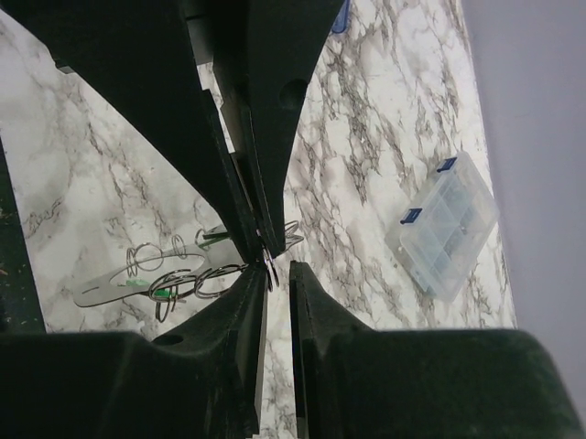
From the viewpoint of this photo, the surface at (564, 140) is 57 cm away.
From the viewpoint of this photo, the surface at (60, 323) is 31 cm away.
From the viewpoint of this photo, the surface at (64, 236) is 31 cm away.
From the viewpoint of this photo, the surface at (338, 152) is 47 cm away.
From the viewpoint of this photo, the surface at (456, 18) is 64 cm away.
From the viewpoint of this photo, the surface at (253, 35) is 7 cm away.
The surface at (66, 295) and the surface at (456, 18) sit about 73 cm from each other.
